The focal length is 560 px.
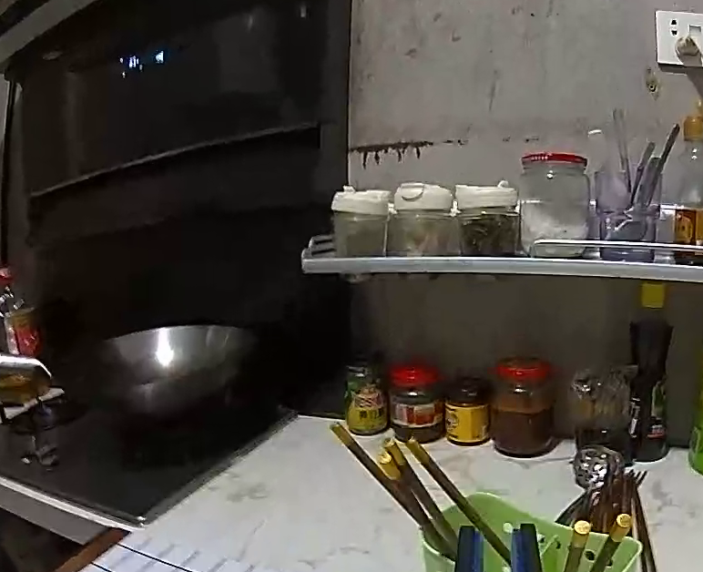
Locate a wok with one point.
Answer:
(169, 368)

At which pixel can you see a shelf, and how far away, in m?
(597,268), 0.617 m

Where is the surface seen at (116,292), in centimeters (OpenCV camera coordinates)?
(-51.5, -0.8, 115.0)

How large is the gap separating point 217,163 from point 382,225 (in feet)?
1.194

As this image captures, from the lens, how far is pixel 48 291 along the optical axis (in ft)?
4.195

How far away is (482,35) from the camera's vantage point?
78.3 centimetres

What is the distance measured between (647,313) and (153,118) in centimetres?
93.1

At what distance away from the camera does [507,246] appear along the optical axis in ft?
2.350

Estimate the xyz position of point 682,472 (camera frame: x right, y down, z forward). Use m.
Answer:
(0.446, 0.244, 0.634)

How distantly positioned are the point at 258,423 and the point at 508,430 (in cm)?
42.8

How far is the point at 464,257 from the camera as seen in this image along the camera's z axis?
0.698 m

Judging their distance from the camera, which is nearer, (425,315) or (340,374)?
(425,315)

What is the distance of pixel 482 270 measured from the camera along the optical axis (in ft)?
2.255

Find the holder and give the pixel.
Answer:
(616, 559)

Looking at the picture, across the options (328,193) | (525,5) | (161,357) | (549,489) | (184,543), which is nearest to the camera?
(184,543)

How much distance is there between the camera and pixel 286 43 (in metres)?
0.863

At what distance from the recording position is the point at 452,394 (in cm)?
82.7

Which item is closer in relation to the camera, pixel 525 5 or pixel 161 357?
pixel 525 5

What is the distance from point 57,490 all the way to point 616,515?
0.794m

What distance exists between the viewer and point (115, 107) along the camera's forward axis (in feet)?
3.480
